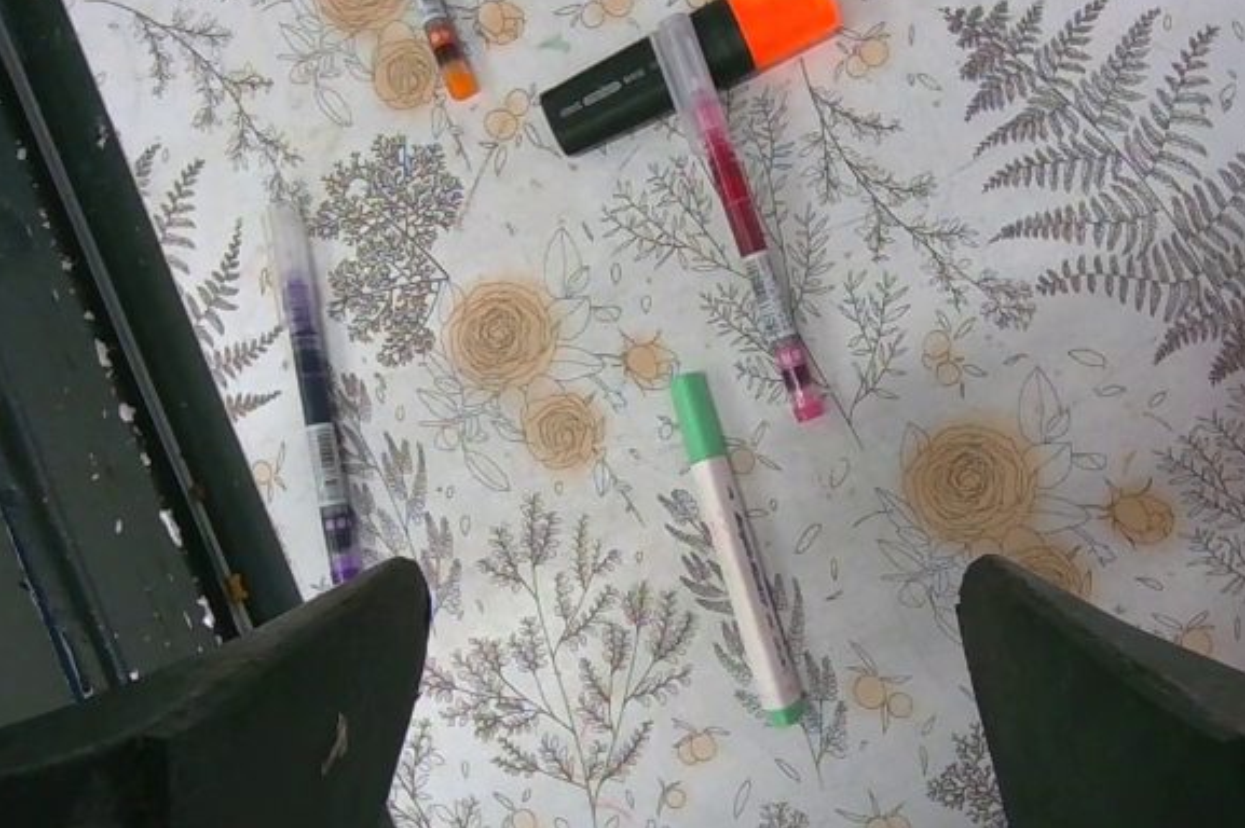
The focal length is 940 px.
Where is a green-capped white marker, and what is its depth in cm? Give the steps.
Pixel: (698, 419)
Endpoints: (683, 376), (790, 722)
Size in the image = √((790 − 683)² + (722 − 376)²) = 362 px
Real size ≈ 12.1 cm
Distance from the camera = focal length × real size ÷ size in the image = 940 × 12.1 ÷ 362 = 31.4 cm
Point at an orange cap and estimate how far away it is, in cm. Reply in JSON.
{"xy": [786, 11], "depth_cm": 31.4}
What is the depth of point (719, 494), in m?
0.31
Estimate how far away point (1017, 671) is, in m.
0.12
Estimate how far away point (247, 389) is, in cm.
34.7
